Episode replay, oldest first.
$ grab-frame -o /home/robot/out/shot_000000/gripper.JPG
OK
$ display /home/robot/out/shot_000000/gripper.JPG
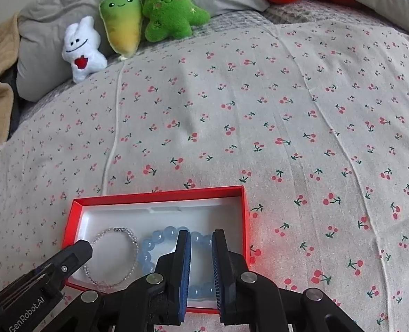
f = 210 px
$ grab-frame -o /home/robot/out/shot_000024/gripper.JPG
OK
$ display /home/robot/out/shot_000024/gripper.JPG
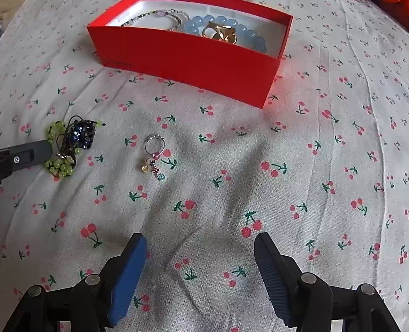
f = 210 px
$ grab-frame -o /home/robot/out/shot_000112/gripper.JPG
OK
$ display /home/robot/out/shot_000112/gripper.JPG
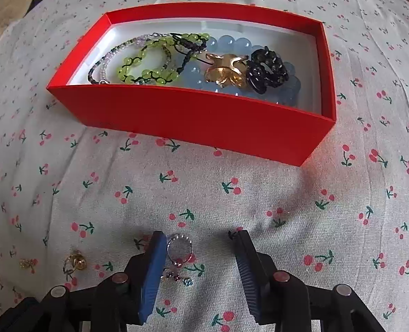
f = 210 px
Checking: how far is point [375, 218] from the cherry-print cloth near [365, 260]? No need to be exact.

0.03 metres

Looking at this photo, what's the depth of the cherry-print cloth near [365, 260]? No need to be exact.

0.09 metres

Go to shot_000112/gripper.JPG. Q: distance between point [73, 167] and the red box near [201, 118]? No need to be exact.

0.11 metres

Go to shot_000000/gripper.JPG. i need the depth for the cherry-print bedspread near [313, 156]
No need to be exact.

0.21 metres

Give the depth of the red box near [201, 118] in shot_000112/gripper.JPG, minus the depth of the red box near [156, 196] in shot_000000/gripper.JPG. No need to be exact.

-0.07 metres

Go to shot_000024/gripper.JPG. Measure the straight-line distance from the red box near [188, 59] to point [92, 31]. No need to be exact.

0.10 metres

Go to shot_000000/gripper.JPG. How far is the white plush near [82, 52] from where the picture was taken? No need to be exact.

0.45 metres

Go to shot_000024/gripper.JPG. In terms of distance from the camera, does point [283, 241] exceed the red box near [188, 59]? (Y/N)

N

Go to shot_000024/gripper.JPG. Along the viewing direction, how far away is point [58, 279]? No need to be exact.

0.10 metres

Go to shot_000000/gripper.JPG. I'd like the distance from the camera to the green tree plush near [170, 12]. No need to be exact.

0.41 metres

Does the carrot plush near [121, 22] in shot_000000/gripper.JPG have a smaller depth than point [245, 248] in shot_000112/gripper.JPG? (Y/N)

N

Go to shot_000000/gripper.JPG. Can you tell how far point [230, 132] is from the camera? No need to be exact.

0.26 metres

